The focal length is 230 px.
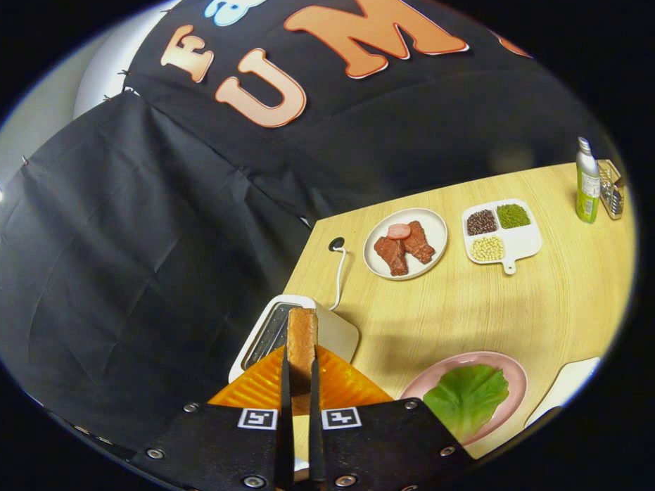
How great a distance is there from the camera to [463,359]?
0.848ft

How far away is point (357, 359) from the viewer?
394mm

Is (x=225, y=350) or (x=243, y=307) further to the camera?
(x=243, y=307)

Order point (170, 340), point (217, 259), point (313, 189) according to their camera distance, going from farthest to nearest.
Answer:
1. point (313, 189)
2. point (217, 259)
3. point (170, 340)

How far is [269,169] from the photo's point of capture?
0.96 m

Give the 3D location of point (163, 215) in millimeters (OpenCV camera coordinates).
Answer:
(-637, -144, 737)

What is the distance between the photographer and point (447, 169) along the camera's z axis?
61.6cm

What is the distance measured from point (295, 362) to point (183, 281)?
83.4 centimetres

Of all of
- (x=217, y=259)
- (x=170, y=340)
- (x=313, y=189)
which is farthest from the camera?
(x=313, y=189)

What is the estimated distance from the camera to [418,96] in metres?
0.45

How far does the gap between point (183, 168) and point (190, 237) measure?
0.37 meters

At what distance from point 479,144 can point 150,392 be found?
4.820ft

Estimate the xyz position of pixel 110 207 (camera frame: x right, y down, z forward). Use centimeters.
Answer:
(-81.0, -17.9, 57.1)

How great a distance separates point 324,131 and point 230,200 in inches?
21.49

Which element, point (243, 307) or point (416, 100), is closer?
point (416, 100)

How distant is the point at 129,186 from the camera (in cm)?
63.8

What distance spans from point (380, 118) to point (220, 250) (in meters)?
0.83

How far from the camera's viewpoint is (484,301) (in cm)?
32.3

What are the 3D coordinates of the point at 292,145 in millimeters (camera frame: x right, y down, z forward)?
(-124, -438, 802)

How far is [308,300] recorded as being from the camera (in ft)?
1.12

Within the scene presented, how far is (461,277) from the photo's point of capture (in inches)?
15.14

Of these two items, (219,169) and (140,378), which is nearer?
(140,378)

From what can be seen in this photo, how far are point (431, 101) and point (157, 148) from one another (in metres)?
1.05
